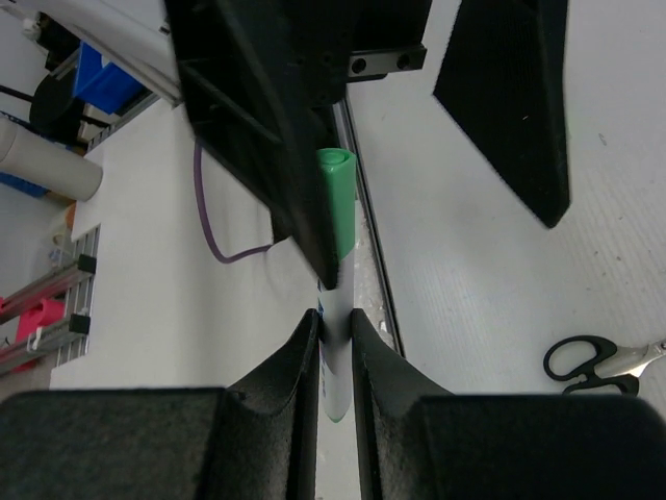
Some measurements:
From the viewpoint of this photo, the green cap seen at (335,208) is 11 centimetres away.
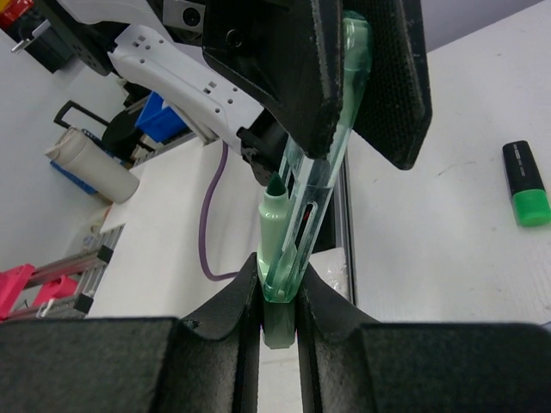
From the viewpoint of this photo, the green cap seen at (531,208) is 31 centimetres away.
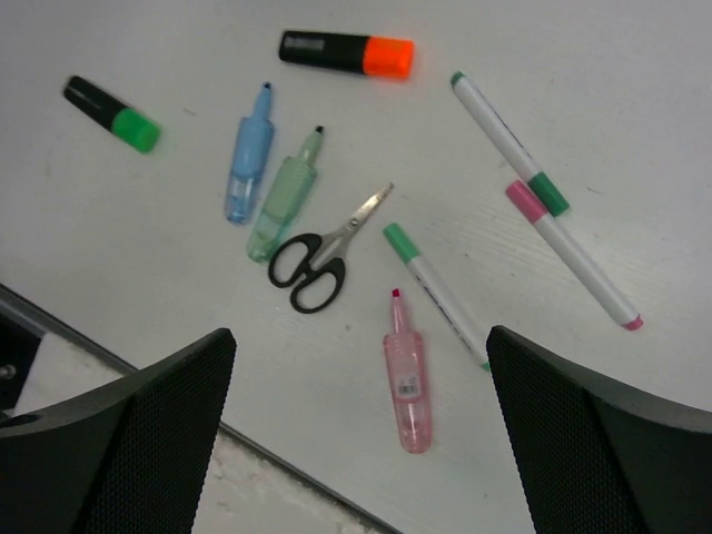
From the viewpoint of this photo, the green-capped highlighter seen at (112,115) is 36 centimetres away.
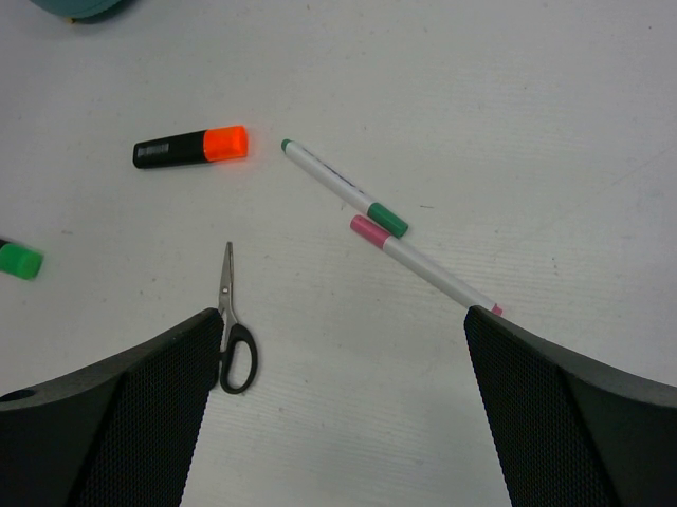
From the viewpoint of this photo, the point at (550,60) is 30 centimetres away.
